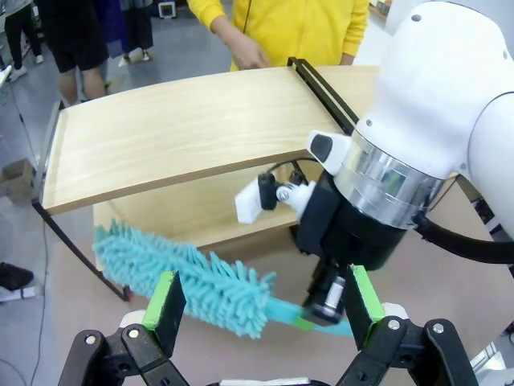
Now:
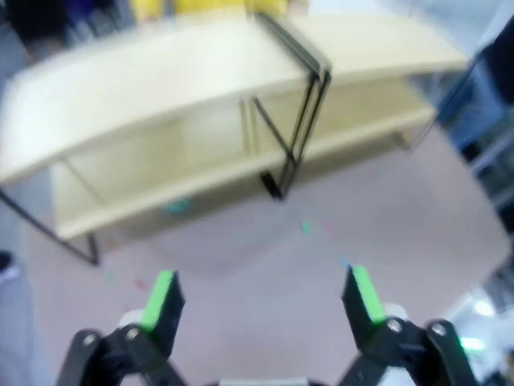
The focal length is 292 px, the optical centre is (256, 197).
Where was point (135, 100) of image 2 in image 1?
[183, 152]
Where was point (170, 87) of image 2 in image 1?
[216, 144]
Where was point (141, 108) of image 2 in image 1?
[189, 161]
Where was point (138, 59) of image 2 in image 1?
[186, 113]
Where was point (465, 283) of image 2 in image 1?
[477, 337]
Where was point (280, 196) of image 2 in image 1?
[307, 250]
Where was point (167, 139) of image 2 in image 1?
[204, 188]
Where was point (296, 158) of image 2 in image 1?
hidden
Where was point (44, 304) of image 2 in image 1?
[65, 327]
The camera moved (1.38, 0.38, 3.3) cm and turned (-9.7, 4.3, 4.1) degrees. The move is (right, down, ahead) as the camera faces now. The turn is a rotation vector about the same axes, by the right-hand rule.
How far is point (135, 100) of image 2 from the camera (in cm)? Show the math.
In image 1: (183, 152)
Lens distortion: too large to triangulate
Depth ≈ 28.5 cm
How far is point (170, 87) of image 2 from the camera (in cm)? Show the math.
In image 1: (216, 144)
Lens distortion: too large to triangulate
Depth ≈ 29.7 cm
